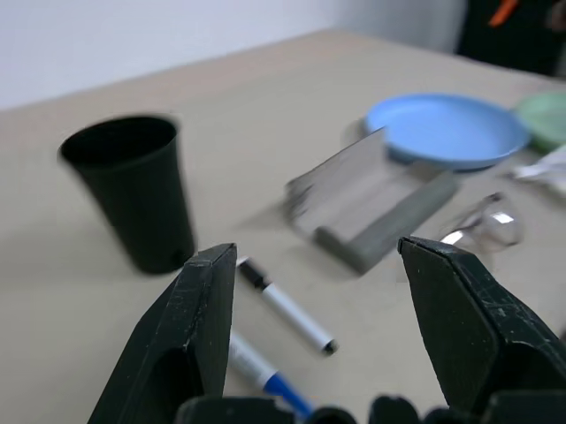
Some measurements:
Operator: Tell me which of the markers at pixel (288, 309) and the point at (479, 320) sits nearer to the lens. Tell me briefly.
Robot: The point at (479, 320) is nearer.
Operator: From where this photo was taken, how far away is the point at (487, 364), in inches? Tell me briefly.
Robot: I'd say 2.5 in.
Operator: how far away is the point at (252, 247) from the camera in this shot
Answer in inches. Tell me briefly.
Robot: Close to 11.8 in.
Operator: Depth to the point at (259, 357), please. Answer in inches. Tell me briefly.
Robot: 8.8 in, roughly.
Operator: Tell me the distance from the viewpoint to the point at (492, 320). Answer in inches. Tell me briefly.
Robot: I'd estimate 2.5 in.
